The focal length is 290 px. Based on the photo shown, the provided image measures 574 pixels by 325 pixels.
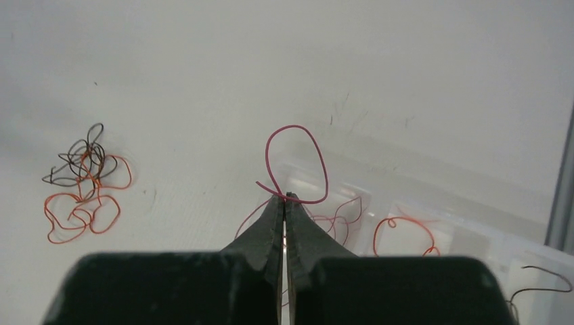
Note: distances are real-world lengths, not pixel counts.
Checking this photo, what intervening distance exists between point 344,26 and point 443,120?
0.20m

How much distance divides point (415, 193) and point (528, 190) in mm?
136

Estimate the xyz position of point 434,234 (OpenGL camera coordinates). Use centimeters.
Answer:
(18.0, -8.5, -35.5)

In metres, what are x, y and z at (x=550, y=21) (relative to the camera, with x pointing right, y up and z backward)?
(0.365, 0.200, -0.403)

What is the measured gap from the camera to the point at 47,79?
1.505 ft

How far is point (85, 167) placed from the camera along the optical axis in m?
0.42

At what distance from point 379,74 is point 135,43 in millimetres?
379

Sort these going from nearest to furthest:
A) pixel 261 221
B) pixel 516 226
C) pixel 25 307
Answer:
pixel 261 221 → pixel 516 226 → pixel 25 307

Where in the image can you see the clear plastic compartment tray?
(474, 237)

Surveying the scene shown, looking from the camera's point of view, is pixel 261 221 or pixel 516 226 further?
pixel 516 226

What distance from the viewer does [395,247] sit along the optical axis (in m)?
0.36

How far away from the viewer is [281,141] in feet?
1.32

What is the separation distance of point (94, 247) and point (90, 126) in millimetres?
177

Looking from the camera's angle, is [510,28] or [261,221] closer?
[261,221]

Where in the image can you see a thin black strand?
(552, 273)

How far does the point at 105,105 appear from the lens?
0.44m

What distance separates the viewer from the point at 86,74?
0.45 m

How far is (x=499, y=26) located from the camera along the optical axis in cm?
40.9

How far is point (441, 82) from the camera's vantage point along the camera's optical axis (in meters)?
0.40
